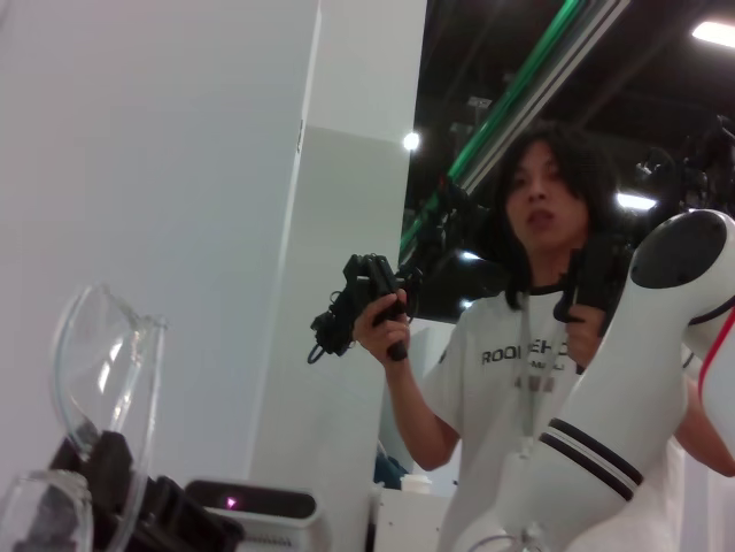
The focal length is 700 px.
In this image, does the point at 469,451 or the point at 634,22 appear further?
the point at 634,22

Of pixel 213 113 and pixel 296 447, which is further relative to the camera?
pixel 296 447

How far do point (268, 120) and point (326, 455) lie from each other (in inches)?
45.46

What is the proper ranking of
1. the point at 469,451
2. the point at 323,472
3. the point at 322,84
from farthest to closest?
1. the point at 322,84
2. the point at 323,472
3. the point at 469,451

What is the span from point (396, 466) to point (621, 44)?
11.154 feet

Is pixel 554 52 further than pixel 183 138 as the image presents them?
Yes

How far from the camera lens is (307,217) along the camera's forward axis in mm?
1996

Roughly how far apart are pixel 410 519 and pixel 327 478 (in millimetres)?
232

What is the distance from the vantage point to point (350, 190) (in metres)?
2.034

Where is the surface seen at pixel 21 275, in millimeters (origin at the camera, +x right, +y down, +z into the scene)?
(-377, -5, 786)

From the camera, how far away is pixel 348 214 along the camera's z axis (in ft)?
6.612

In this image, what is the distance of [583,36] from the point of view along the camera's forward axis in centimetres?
351.4

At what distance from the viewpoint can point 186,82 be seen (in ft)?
2.884

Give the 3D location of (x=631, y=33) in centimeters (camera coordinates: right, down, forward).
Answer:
(163.3, -148.3, 426.4)

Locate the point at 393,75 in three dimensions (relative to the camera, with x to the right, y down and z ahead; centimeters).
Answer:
(10.1, -62.4, 214.3)

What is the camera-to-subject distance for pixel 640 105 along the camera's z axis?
15.818 feet

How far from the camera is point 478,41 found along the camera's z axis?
4.679 meters

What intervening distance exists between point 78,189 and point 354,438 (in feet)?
3.943

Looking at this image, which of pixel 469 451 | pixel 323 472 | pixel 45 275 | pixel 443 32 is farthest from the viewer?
pixel 443 32

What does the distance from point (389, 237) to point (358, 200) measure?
141mm

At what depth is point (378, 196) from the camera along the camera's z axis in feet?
6.695

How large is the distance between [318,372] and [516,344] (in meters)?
0.869

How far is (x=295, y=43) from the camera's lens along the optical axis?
91.5 centimetres
